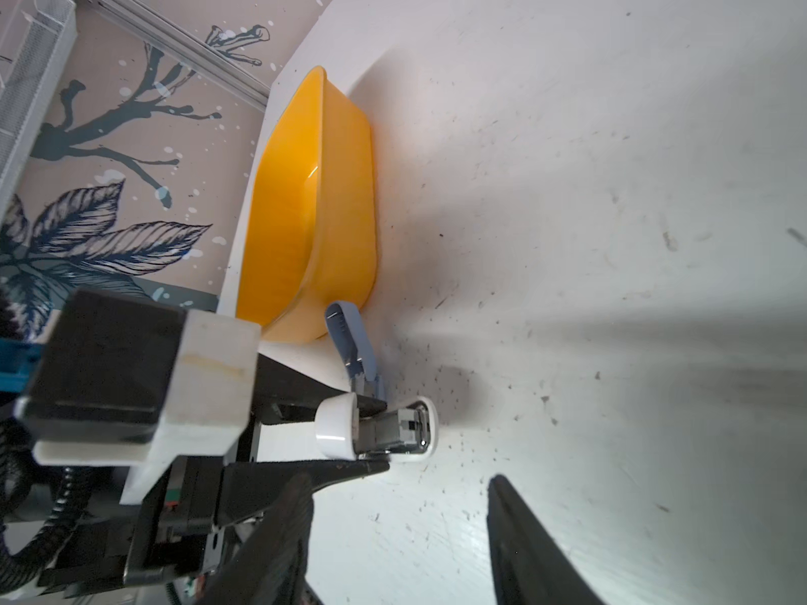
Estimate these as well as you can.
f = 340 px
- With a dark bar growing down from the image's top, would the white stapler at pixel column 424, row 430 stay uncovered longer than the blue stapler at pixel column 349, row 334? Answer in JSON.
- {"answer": "yes"}
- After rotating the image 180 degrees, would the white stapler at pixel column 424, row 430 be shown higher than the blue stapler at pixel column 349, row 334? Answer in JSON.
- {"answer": "yes"}
